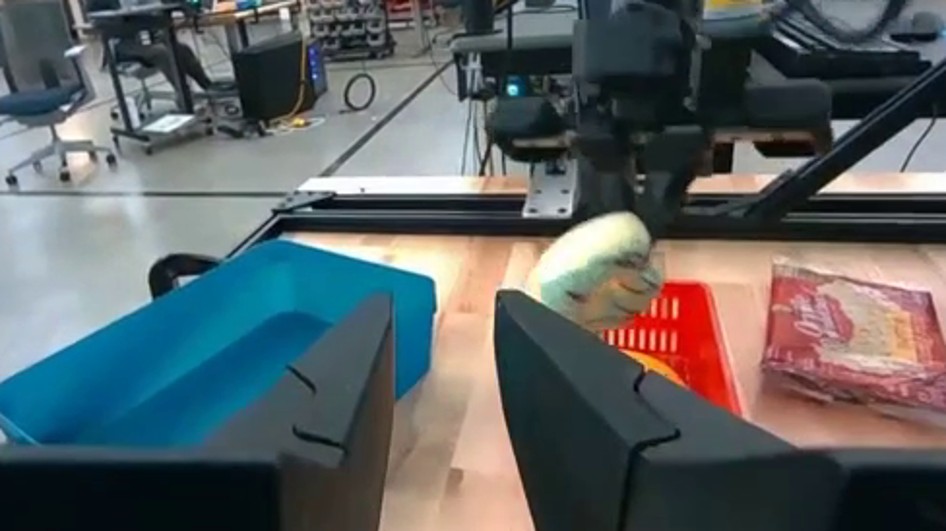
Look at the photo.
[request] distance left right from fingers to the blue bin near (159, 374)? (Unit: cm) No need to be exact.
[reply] 19 cm to the left.
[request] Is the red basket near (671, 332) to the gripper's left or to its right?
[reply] Right.
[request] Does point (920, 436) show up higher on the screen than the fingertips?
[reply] No.
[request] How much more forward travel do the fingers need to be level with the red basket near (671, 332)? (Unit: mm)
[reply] 278 mm.
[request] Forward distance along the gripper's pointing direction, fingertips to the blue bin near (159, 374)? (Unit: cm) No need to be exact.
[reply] 31 cm.
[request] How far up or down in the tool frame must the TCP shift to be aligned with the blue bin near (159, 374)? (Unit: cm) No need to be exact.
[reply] 23 cm down.
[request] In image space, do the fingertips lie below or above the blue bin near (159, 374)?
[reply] Above.
